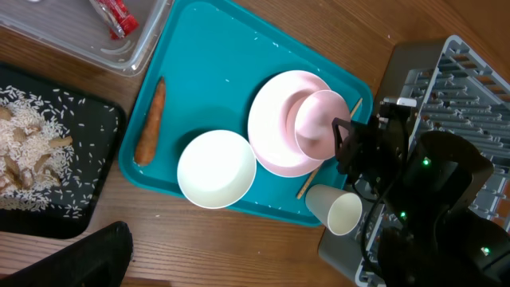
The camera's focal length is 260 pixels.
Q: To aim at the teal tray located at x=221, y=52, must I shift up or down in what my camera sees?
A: Up
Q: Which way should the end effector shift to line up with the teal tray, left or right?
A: Left
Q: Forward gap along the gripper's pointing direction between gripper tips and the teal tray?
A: 13.8 inches
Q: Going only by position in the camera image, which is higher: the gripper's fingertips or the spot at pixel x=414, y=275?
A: The gripper's fingertips
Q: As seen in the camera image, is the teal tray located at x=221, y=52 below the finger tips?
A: No
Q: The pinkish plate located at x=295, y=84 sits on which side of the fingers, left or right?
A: Right
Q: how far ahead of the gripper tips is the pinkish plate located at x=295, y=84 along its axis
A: 14.9 inches
